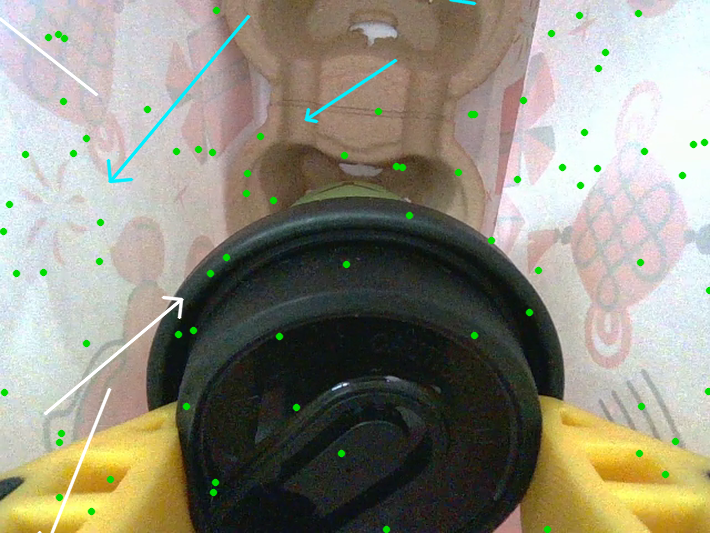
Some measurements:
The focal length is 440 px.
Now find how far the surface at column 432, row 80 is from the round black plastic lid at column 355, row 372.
13.1 cm
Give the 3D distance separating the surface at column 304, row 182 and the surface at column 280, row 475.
14.7 cm
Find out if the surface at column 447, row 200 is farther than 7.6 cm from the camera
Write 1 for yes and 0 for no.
1
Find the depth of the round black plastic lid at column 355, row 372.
7.5 cm
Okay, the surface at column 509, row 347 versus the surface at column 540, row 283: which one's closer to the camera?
The surface at column 509, row 347
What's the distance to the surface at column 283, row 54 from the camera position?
17.1 cm
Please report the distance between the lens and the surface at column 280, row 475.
7.9 cm
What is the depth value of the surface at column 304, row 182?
20.4 cm
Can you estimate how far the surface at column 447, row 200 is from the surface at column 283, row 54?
8.9 cm
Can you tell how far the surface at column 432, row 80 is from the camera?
16.7 cm
